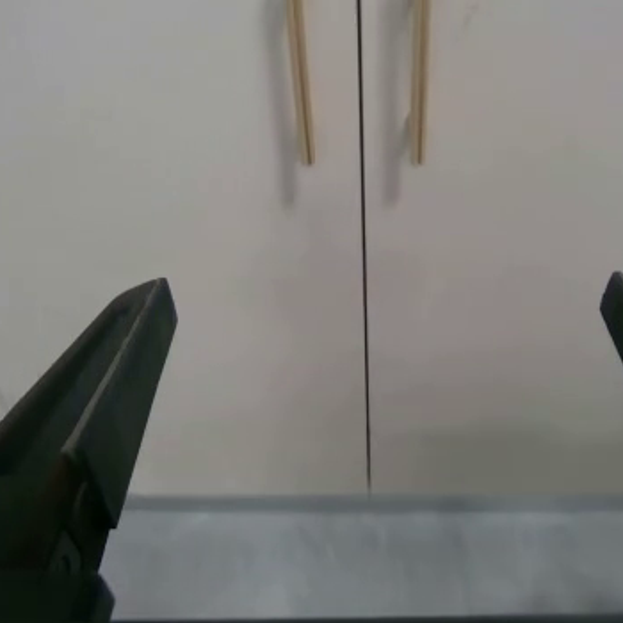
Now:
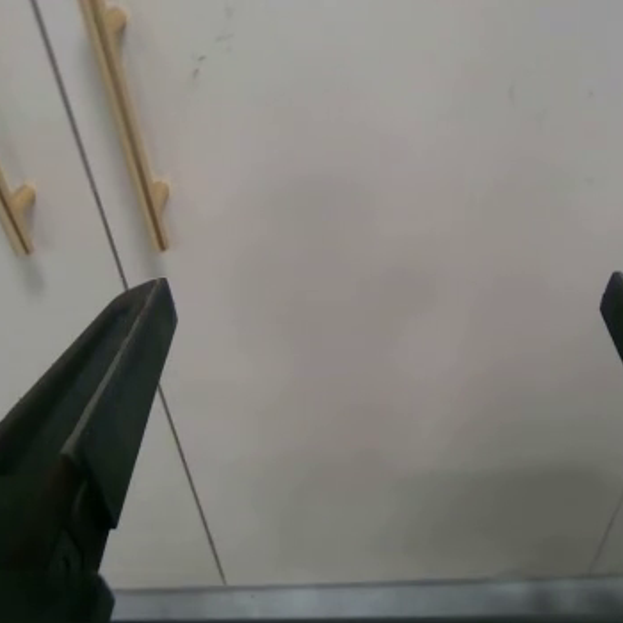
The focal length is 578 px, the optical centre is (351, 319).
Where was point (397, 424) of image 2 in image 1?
[559, 337]
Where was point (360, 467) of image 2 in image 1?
[518, 378]
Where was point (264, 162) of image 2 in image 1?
[512, 107]
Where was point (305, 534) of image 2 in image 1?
[453, 445]
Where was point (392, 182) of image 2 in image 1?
[605, 125]
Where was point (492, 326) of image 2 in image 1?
out of view
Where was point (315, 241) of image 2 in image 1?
[535, 172]
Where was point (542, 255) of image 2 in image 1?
out of view
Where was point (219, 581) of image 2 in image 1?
[366, 492]
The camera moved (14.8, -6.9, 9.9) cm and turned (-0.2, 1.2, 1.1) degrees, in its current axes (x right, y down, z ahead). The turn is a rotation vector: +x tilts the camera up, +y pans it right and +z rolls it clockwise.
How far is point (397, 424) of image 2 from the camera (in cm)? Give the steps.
Match in image 1: (559, 337)
Lens distortion: small
With the camera's turn undone = (559, 337) rotated by (0.2, -1.2, -1.1) degrees = (546, 331)
Shift in x = 546 - 397 = 149 px
Pixels from centre = 546 - 351 = 195 px
Depth = (focal length * move right - pixels from centre * move ahead) / shift = (578 * 14.8 - 195 * 9.9) / 149 = (8554.4 - 1930.5) / 149 = 6623.9 / 149 = 44.5 cm
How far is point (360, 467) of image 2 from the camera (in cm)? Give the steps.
Match in image 1: (518, 378)
Lens distortion: small
With the camera's turn undone = (518, 378) rotated by (0.2, -1.2, -1.1) degrees = (506, 373)
Shift in x = 506 - 360 = 146 px
Pixels from centre = 506 - 351 = 155 px
Depth = (focal length * move right - pixels from centre * move ahead) / shift = (578 * 14.8 - 155 * 9.9) / 146 = (8554.4 - 1534.5) / 146 = 7019.9 / 146 = 48.1 cm
